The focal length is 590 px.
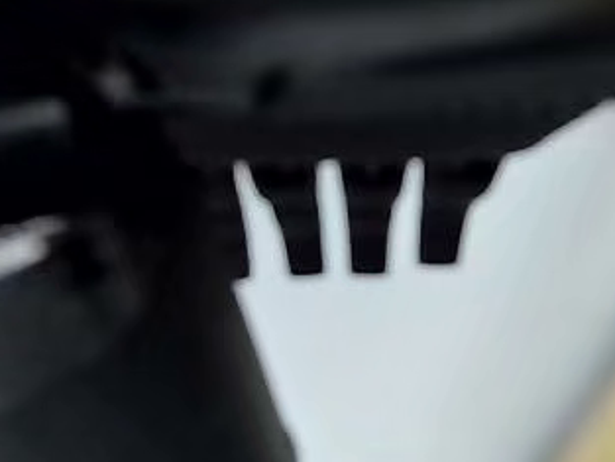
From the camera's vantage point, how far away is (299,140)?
63 mm

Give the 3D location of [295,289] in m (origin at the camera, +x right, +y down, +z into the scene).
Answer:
(-0.004, 0.026, 0.257)

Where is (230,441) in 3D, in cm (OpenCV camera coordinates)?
(-0.8, 2.2, 6.1)

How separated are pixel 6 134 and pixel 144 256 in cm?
1.7

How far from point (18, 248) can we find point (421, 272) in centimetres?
20.7

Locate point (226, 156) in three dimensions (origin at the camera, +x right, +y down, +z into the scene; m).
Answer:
(-0.008, -0.008, 0.065)

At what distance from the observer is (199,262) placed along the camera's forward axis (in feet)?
0.20

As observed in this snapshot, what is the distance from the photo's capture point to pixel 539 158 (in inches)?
9.04

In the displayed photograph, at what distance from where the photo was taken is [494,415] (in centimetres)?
24.6

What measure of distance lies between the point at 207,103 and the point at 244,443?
3.5 centimetres

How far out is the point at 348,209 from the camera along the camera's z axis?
11.3cm

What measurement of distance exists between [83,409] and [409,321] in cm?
20.5

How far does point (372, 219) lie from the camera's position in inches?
4.40

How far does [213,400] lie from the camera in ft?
0.20

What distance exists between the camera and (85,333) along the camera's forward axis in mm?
53

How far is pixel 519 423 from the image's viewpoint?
0.24 metres

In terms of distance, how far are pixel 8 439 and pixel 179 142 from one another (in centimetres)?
3.2
